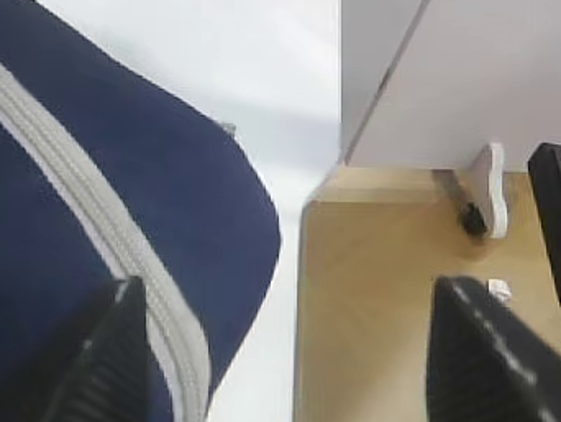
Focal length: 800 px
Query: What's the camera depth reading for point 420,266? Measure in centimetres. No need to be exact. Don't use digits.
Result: one hundred fifty-three centimetres
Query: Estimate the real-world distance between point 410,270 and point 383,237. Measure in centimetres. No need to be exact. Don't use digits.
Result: eight centimetres
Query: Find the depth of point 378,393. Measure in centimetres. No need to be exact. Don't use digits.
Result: one hundred thirty-four centimetres
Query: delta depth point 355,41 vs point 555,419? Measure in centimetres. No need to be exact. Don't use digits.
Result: one hundred seventeen centimetres
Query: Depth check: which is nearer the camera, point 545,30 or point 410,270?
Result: point 545,30
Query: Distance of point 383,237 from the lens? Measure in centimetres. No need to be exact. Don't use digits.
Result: one hundred fifty-four centimetres
